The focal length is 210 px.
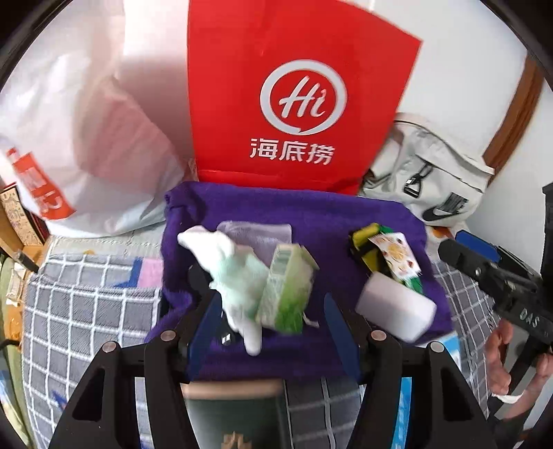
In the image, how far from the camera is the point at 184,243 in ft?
0.616

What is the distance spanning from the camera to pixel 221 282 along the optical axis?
0.593 ft

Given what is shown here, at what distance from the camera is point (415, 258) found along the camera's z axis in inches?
10.02

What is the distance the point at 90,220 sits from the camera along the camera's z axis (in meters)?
0.168

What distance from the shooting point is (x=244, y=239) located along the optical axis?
245mm

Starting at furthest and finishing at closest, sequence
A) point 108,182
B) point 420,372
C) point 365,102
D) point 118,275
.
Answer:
point 118,275 → point 365,102 → point 108,182 → point 420,372

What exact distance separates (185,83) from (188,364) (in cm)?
31.4

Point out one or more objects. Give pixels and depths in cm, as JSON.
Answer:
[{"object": "green tissue pack", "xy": [289, 286], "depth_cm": 17.1}]

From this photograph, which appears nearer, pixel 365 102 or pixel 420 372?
pixel 420 372

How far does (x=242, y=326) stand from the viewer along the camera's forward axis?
16.7 cm

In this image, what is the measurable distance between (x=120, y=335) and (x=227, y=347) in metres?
0.120

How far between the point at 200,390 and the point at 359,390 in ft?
0.543

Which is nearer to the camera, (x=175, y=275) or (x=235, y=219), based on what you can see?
(x=175, y=275)

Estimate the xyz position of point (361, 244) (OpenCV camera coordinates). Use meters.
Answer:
(0.107, 0.006, 0.243)

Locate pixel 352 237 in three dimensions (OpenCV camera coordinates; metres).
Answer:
(0.097, -0.003, 0.248)

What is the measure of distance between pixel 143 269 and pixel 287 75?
252 mm

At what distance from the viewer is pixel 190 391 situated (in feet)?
0.367

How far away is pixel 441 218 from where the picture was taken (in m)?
0.305
